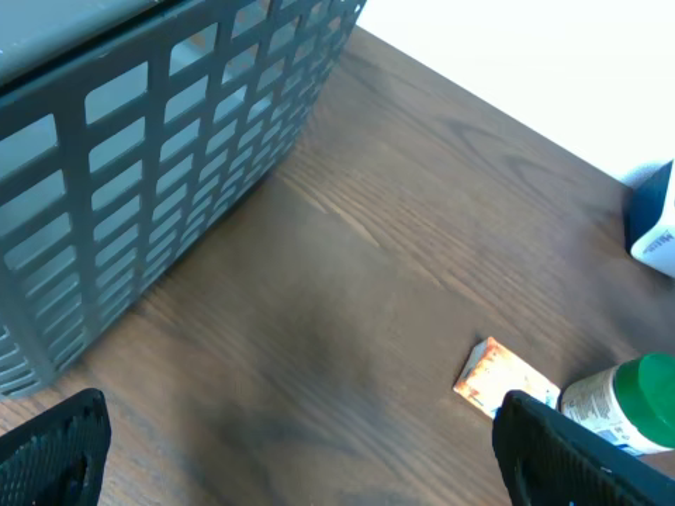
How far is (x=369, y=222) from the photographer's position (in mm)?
453

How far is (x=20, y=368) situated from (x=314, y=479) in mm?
199

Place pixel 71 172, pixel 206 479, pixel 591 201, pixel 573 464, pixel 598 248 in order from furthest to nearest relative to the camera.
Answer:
pixel 591 201 > pixel 598 248 > pixel 206 479 > pixel 71 172 > pixel 573 464

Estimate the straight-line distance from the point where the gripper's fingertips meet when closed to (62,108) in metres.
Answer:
0.10

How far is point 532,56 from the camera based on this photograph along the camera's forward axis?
581 millimetres

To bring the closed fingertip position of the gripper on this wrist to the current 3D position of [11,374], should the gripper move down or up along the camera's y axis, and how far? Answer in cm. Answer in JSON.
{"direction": "down", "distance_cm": 2.9}

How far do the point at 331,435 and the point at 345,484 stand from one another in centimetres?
3.4

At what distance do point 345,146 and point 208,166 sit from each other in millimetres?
268

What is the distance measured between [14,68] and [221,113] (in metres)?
0.16

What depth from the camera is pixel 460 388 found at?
0.38 m

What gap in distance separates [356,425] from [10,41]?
0.33 meters

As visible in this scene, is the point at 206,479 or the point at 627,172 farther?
the point at 627,172

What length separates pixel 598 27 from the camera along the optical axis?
53.5 cm

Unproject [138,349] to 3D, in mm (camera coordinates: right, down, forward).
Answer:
(-143, 69, 315)

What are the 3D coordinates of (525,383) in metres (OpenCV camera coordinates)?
(0.151, 0.105, 0.381)

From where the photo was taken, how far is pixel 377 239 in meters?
0.45

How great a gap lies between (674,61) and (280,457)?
582 mm

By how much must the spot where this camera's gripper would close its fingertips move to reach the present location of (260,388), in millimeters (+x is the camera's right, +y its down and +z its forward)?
(-48, 66, 238)

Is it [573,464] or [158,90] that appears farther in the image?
[158,90]

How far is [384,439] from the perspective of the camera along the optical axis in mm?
346

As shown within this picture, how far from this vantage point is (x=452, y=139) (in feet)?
1.86

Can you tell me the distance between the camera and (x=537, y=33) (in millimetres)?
561

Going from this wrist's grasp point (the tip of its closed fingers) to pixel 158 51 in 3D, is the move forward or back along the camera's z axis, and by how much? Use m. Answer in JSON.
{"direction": "forward", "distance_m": 0.032}

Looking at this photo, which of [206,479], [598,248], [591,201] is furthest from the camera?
[591,201]

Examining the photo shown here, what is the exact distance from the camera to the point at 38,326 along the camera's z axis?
196 millimetres

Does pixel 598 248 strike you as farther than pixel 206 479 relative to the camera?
Yes

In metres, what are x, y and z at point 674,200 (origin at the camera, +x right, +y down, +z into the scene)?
(0.371, -0.058, 0.533)
